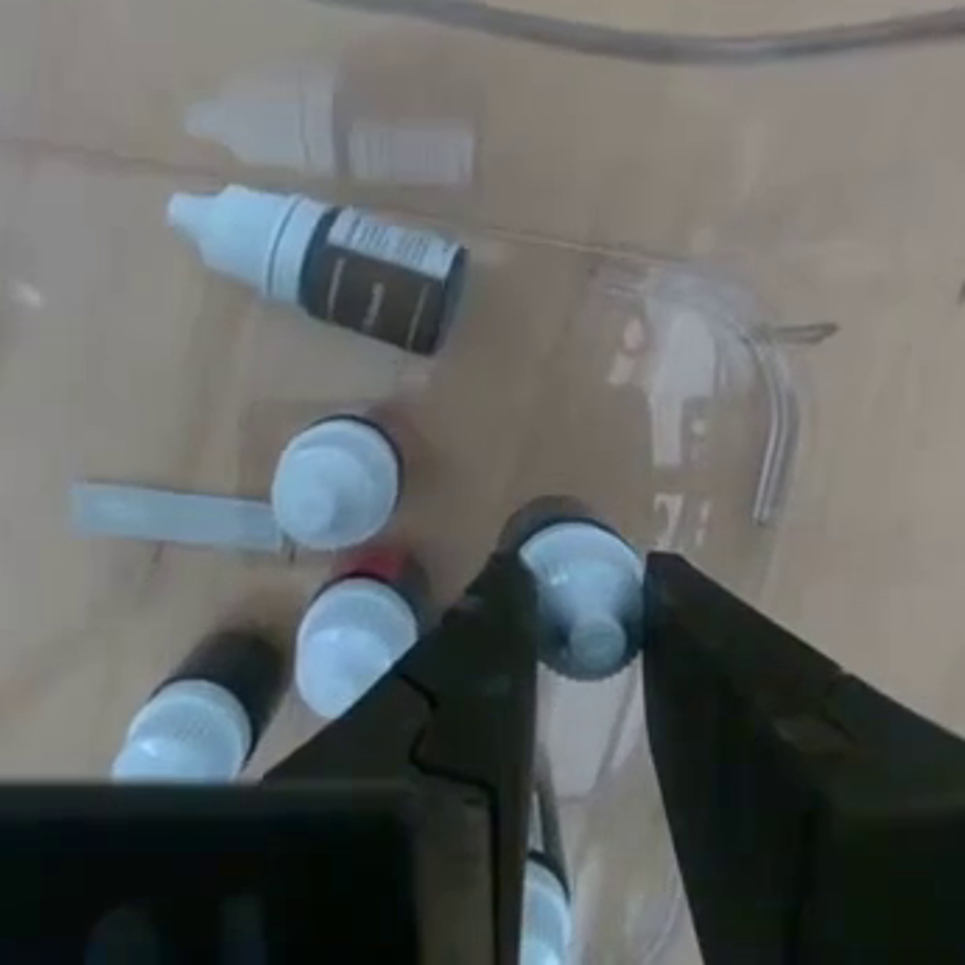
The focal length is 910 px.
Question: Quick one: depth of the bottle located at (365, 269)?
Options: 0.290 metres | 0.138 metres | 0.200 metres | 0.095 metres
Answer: 0.138 metres

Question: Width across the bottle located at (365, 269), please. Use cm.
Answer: 1.6 centimetres

